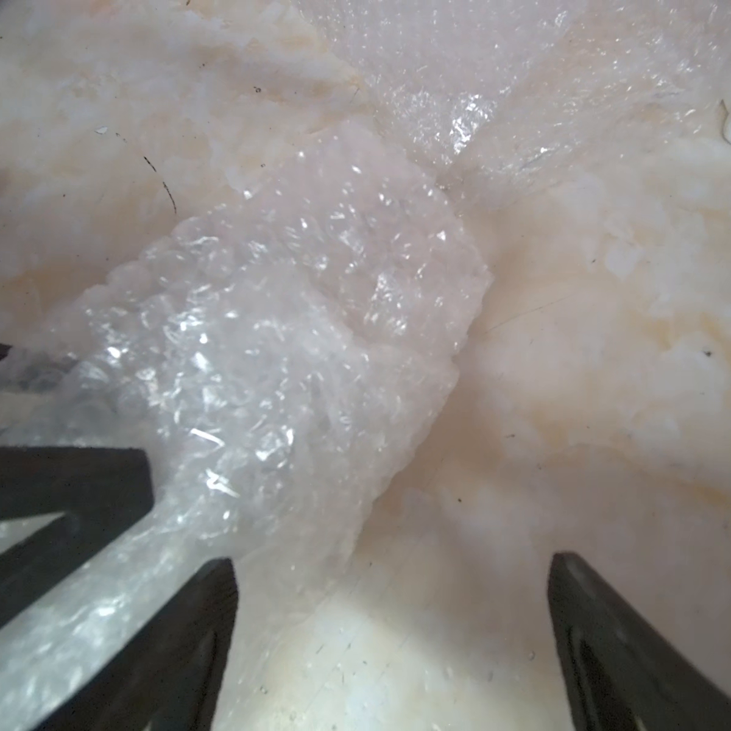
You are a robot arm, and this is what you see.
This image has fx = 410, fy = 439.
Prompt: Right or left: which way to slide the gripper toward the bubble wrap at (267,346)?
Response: left

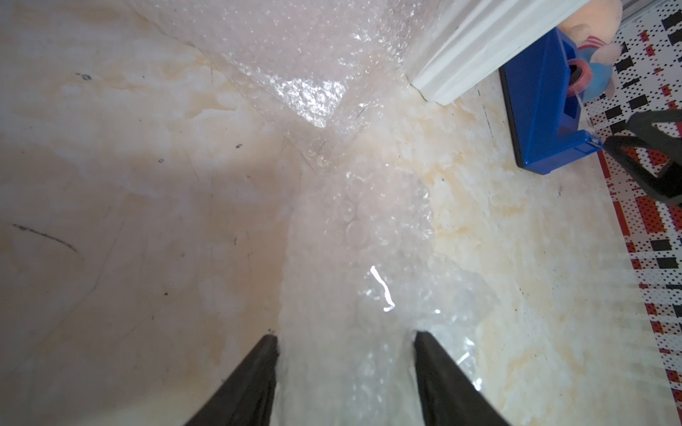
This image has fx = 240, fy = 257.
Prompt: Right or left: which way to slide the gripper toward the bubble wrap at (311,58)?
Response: left

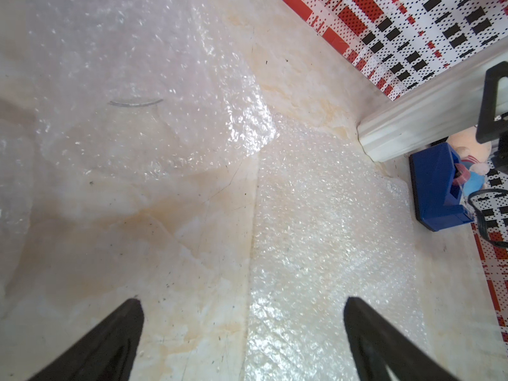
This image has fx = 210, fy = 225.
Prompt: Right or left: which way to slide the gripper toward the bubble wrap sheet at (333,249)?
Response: right

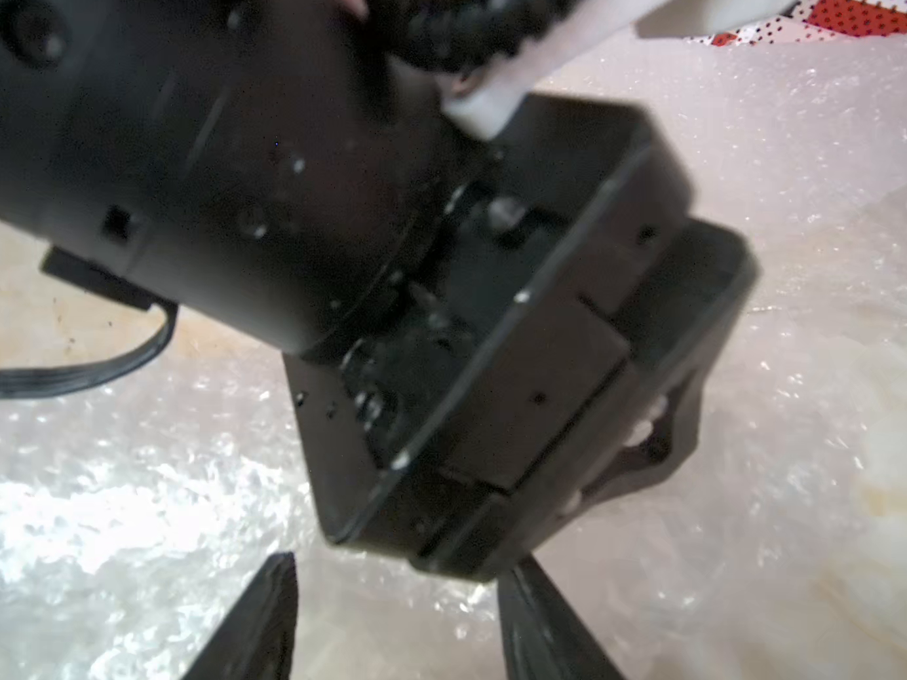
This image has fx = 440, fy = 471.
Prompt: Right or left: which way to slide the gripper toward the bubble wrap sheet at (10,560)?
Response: left

